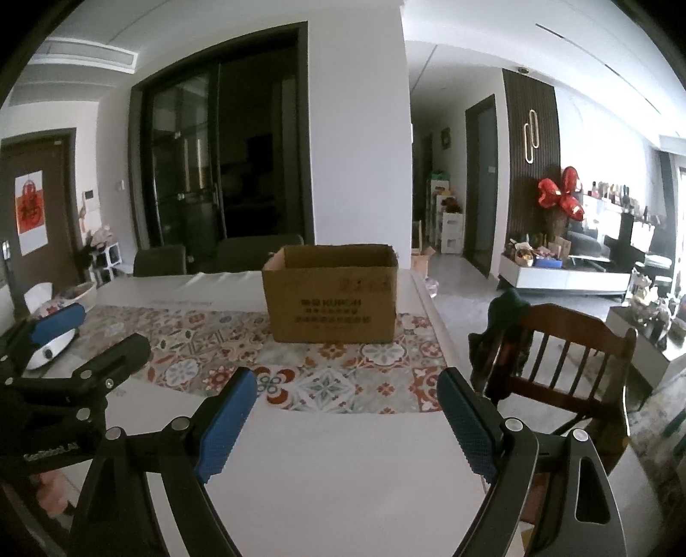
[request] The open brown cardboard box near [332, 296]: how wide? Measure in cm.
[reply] 22.8 centimeters
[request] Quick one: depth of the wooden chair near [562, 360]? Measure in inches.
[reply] 16.4 inches
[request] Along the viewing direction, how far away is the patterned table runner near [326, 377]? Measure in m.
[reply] 0.407 meters
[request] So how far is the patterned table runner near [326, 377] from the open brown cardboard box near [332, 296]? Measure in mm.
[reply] 135 millimeters
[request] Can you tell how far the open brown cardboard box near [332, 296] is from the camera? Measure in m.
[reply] 0.444 meters
